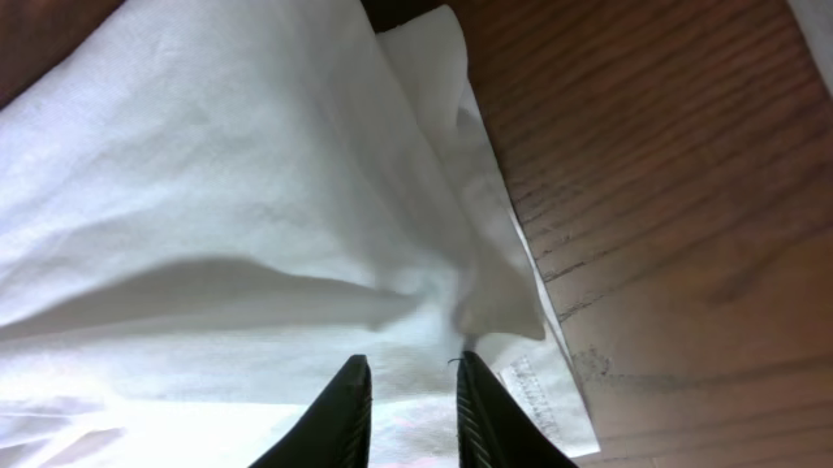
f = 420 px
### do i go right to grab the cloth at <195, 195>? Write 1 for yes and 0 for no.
0

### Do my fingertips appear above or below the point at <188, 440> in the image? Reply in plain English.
In the image, the fingertips are above the point at <188, 440>.

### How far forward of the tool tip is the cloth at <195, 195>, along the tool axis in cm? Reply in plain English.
5.5 centimetres ahead.

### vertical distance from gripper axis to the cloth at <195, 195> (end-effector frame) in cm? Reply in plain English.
Moving 2.6 centimetres up aligns it.

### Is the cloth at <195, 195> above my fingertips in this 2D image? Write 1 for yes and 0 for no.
1.

